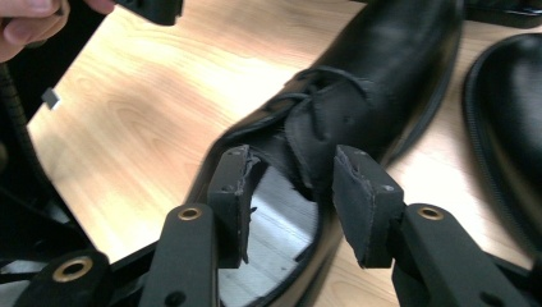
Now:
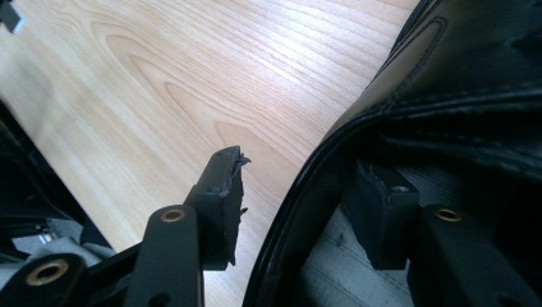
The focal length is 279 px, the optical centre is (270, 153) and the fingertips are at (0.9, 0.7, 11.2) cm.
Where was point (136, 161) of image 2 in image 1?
[129, 195]
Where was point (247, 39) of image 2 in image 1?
[208, 109]
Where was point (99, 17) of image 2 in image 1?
[113, 97]
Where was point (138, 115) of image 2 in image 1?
[133, 162]
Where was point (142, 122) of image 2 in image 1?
[136, 166]
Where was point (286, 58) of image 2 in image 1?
[231, 120]
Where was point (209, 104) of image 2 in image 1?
[181, 152]
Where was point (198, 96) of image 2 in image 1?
[175, 147]
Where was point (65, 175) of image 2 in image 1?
[76, 209]
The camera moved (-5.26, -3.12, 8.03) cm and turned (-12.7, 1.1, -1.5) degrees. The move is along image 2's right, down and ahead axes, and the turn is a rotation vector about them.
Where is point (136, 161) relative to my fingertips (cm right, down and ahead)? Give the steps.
In image 1: (129, 195)
Lens distortion: small
With the camera's turn undone = (129, 195) rotated by (12.7, -1.1, 1.5) degrees = (123, 129)
Disparity in y = 129 - 161 = -32 px
Pixels from centre = 129 - 153 = -24 px
Depth = (focal length × move down - pixels from centre × move ahead) / disparity = (279 × (-3.12) - (-24) × 8.03) / (-32) = (-870.48 - (-192.72)) / (-32) = -677.76 / (-32) = 21.2 cm
Right of the camera = (x - centre x) × depth / focal length = (136 - 270) × 21.2 / 279 = -10.2 cm
Down from the camera = (y - centre y) × depth / focal length = (161 - 153) × 21.2 / 279 = 0.6 cm
From the fingertips = (right, down, depth) - fingertips = (-10.2, 0.6, 21.2) - (0.9, 0.7, 11.2) = (-11.1, -0.1, 10.0) cm
Would the fingertips close on that exact spot? no
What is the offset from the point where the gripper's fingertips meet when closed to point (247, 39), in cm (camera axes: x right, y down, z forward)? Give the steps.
In image 1: (208, 109)
Lens distortion: small
With the camera's turn undone = (208, 109) rotated by (12.7, -1.1, 1.5) degrees = (200, 40)
Disparity in x = 200 - 247 = -47 px
Pixels from centre = 200 - 270 = -70 px
Depth = (focal length × move right - pixels from centre × move ahead) / disparity = (279 × (-5.26) - (-70) × 8.03) / (-47) = (-1467.54 - (-562.1)) / (-47) = -905.44 / (-47) = 19.3 cm
Right of the camera = (x - centre x) × depth / focal length = (247 - 270) × 19.3 / 279 = -1.6 cm
Down from the camera = (y - centre y) × depth / focal length = (39 - 153) × 19.3 / 279 = -7.9 cm
From the fingertips = (right, down, depth) - fingertips = (-1.6, -7.9, 19.3) - (0.9, 0.7, 11.2) = (-2.5, -8.6, 8.1) cm
Would the fingertips close on that exact spot? no
